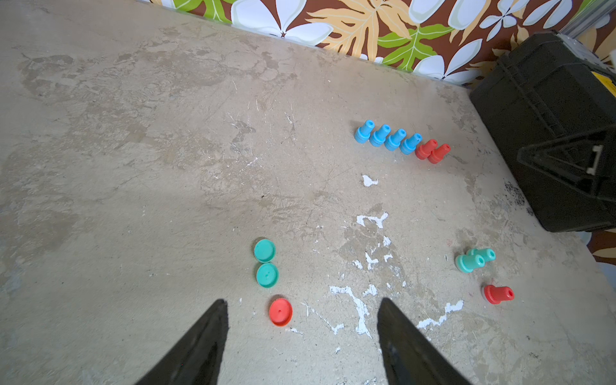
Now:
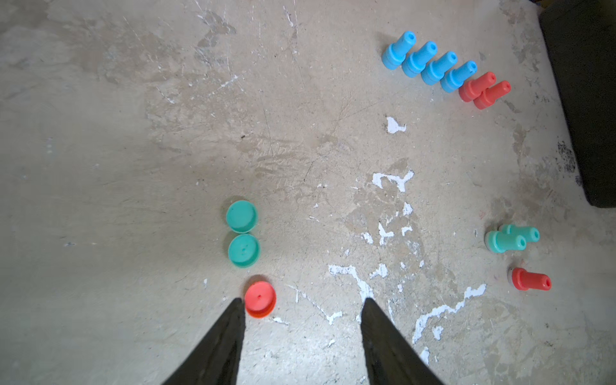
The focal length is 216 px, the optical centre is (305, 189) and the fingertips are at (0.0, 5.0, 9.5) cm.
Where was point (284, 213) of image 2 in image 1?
[294, 248]
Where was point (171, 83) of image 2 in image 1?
[216, 166]
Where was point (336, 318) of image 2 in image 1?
[339, 329]
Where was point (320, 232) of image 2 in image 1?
[321, 261]
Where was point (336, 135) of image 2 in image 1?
[326, 191]
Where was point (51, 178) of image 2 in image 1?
[143, 231]
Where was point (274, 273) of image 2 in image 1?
[289, 293]
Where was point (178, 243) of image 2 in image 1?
[221, 272]
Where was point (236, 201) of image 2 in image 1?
[261, 240]
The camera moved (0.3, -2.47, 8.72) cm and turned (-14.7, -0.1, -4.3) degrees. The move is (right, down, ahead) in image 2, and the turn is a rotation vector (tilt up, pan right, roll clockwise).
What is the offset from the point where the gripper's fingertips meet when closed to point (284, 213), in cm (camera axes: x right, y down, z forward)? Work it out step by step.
Same point in image 1: (294, 248)
Lens distortion: small, but non-square pixels can throw off triangulation
Estimated depth: about 20.5 cm
Right of the camera = (x - centre x) * depth / focal length = (284 - 305) * 20.5 / 216 = -2.0 cm
Down from the camera = (y - centre y) * depth / focal length = (213 - 189) * 20.5 / 216 = 2.3 cm
Offset = (right, down, depth) - fingertips = (-2.0, 2.3, 20.5) - (0.0, 5.0, 9.5) = (-2.0, -2.7, 11.0) cm
Between the fingers? no
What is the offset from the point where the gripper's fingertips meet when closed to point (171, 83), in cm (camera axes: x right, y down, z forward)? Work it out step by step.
Same point in image 1: (216, 166)
Lens distortion: small
With the camera's turn undone = (216, 166) rotated by (14.7, 0.1, 4.3) degrees = (215, 100)
Shift in x = 215 - 171 = 44 px
Pixels from centre = 215 - 305 = -90 px
Depth = (focal length * move right - pixels from centre * move ahead) / shift = (216 * 0.3 - (-90) * 8.72) / 44 = (64.8 - (-784.8)) / 44 = 849.6 / 44 = 19.3 cm
Right of the camera: about -11.9 cm
Down from the camera: about -8.8 cm
Offset = (right, down, depth) - fingertips = (-11.9, -8.8, 19.3) - (0.0, 5.0, 9.5) = (-11.9, -13.8, 9.8) cm
Between the fingers? no
